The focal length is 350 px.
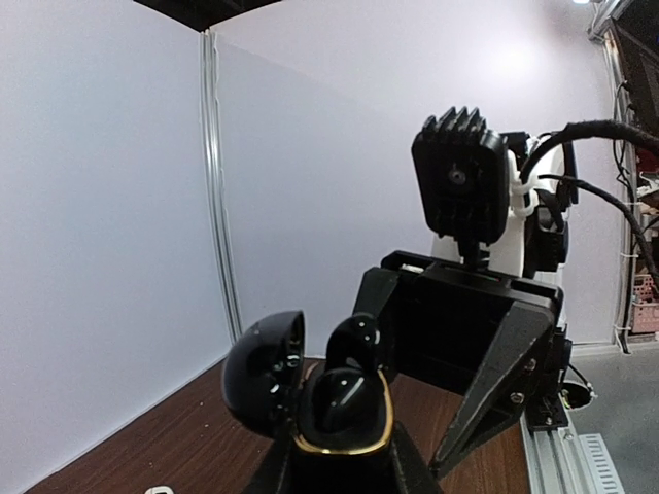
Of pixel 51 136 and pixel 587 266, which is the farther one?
pixel 587 266

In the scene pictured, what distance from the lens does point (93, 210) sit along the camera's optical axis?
0.560 meters

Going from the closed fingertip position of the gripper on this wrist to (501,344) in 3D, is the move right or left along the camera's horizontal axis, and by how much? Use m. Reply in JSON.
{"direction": "right", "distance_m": 0.066}

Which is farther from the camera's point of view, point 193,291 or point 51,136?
point 193,291

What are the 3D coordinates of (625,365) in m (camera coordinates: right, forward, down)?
(0.599, 0.529, 0.226)

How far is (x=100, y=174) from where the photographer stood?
574mm

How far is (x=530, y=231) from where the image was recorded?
24.1cm

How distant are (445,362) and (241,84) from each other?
91.5cm

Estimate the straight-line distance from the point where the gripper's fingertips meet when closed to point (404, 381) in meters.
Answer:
0.632

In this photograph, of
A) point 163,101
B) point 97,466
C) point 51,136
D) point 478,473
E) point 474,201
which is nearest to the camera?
point 474,201

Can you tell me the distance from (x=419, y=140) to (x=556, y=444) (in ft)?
1.676

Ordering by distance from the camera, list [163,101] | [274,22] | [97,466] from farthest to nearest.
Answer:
[274,22], [163,101], [97,466]

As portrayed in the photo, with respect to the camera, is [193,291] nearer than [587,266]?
No

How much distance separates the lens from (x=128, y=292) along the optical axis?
63.4 cm

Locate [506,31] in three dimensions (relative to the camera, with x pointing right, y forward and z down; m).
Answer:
(0.379, 0.608, -0.512)

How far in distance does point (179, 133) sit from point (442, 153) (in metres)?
0.853

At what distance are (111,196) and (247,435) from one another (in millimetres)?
537

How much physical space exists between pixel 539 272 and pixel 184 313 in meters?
0.771

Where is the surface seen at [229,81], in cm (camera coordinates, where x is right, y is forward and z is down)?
(-30.9, 86.0, -49.5)

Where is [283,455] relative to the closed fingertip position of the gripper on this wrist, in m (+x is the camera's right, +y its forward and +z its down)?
(-0.013, -0.029, -0.011)

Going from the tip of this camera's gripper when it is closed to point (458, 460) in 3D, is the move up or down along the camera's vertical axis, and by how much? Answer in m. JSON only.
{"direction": "down", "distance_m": 0.025}

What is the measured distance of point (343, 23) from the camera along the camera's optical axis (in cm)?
72.9

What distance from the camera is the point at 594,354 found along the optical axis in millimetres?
609

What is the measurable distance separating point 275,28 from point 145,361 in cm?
89.3

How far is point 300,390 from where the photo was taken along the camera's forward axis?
80mm

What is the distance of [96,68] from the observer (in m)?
0.530

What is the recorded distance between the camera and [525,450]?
40.4 cm
